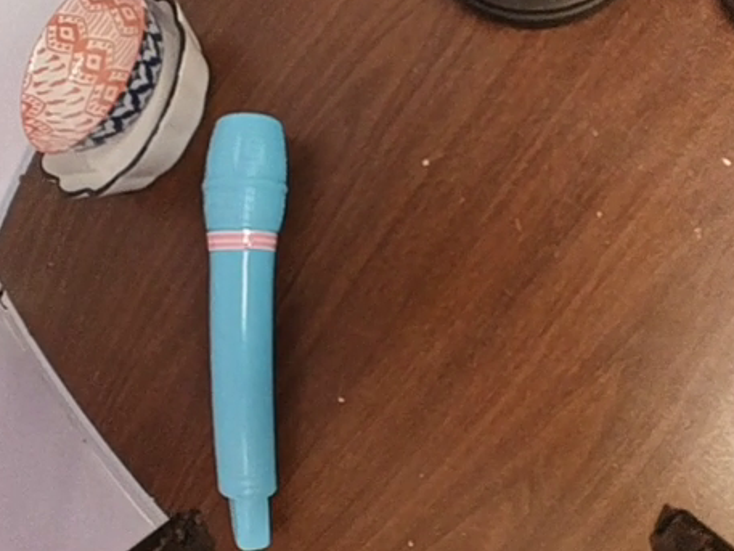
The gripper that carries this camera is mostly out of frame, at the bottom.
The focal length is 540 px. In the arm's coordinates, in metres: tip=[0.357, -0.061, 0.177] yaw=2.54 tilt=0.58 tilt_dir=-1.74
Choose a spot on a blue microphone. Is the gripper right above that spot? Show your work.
Blue microphone: at (244, 180)
Going straight down, the gripper lands at: (525, 411)
Error right in the image ≈ -0.129 m
Error up in the image ≈ 0.110 m
Image right, in the arm's axes = (cos(yaw), sin(yaw)) = (cos(2.54), sin(2.54)) = (-0.824, 0.566)
Image up, in the arm's axes = (-sin(yaw), cos(yaw)) = (-0.566, -0.824)
Move = error right × image right + error up × image up = -0.129 × (-0.824, 0.566) + 0.110 × (-0.566, -0.824) = (0.044, -0.164) m
Goal = tip + move = (0.357, -0.061) + (0.044, -0.164) = (0.401, -0.225) m
Length of the move = √(0.044² + (-0.164)²) = 0.170 m
Lined up (within 0.02 m)? 0.170 ≥ 0.02, so no
